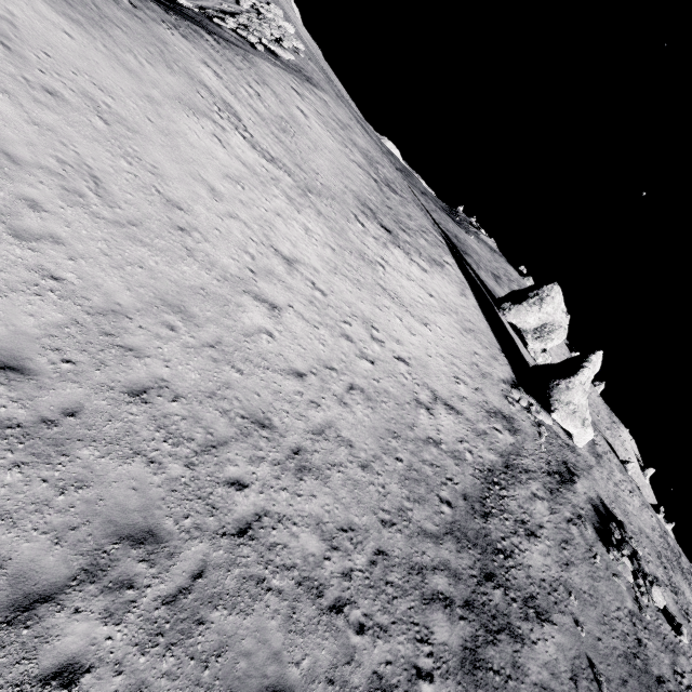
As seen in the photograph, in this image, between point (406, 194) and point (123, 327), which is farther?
point (406, 194)

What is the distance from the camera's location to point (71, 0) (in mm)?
11844

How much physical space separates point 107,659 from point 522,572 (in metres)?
15.9

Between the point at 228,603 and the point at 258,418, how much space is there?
4.43 m

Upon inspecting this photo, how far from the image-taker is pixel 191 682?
609 cm

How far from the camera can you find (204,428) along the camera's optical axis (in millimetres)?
8836

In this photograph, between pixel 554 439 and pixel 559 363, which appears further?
pixel 559 363

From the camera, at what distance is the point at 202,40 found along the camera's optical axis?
18.4 m

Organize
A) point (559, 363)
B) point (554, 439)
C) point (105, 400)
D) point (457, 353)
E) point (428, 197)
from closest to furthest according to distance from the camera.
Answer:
point (105, 400), point (457, 353), point (554, 439), point (559, 363), point (428, 197)

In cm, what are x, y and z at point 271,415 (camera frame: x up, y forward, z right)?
(-215, 1069, -229)

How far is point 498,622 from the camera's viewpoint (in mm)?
12703

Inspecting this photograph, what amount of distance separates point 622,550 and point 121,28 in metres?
36.7

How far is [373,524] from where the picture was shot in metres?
11.4

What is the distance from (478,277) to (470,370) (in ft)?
87.6

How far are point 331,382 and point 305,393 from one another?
5.14ft

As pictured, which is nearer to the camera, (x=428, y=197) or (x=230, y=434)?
(x=230, y=434)

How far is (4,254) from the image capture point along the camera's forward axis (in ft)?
23.5

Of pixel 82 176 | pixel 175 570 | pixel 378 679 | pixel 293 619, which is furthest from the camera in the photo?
pixel 82 176

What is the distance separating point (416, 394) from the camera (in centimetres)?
1772

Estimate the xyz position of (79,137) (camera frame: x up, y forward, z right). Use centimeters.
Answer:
(588, 978, -753)

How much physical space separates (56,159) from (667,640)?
112 ft

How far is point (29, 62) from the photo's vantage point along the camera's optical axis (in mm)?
9508

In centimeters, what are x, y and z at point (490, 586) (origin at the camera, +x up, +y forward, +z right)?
(-936, 1346, 562)
